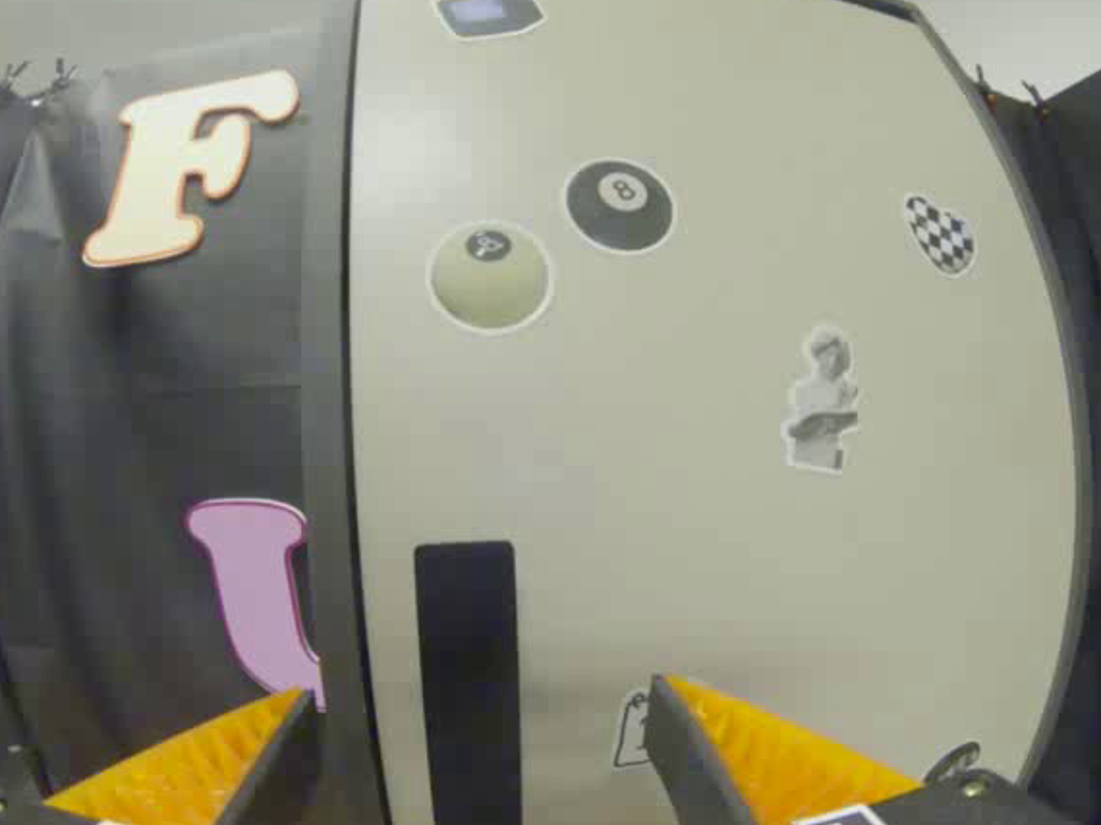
Question: Using only one horizontal arrow key, which one, left or right, walks a crosshair from the bust statue sticker near (823, 397) onto the black eight-ball sticker near (617, 205)?
Answer: left

Question: Seen from the camera, which direction should I sweep my arm to get from the bust statue sticker near (823, 397) over to the small dark sticker near (491, 14): left or right?
Answer: left

Question: For the checkered heart sticker near (939, 236) to be deleted by the crop, which half of the frame should be trimmed off, right or left?
Answer: right

Question: If you guide a person facing the camera toward the checkered heart sticker near (939, 236) by clock directions, with 12 straight ahead, is it closer to 3 o'clock or 9 o'clock?
Answer: 9 o'clock

